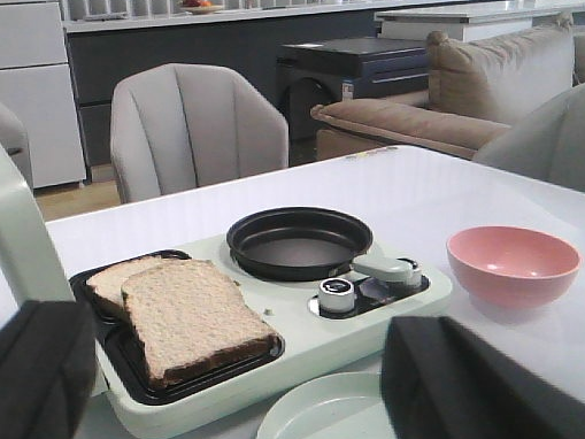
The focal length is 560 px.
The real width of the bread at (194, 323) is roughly 100 mm.
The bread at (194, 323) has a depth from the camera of 477 mm.
